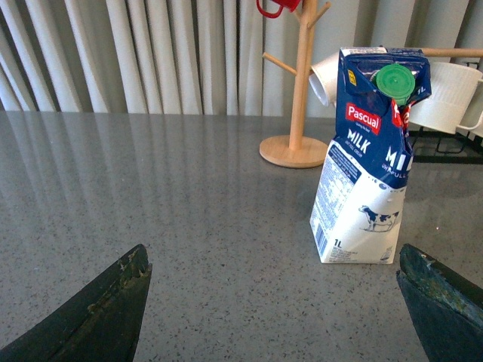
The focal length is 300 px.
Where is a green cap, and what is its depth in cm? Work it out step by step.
Pixel: (395, 79)
Edge pixels: (381, 69), (410, 93)
Apparent size = √((410 - 381)² + (93 - 69)²) = 38 px
Physical size ≈ 2.9 cm
Depth = focal length × physical size / apparent size = 300 × 2.9 / 38 = 22.9 cm
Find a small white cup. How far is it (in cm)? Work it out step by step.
Pixel: (440, 112)
Edge pixels: (442, 131), (459, 65)
Apparent size = √((459 - 442)² + (131 - 65)²) = 68 px
Physical size ≈ 10.0 cm
Depth = focal length × physical size / apparent size = 300 × 10.0 / 68 = 44.1 cm
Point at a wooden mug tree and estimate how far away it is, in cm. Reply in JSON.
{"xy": [296, 151], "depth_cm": 53.7}
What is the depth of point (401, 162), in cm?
22.0
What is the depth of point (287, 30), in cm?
64.6
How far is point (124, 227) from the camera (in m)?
0.35
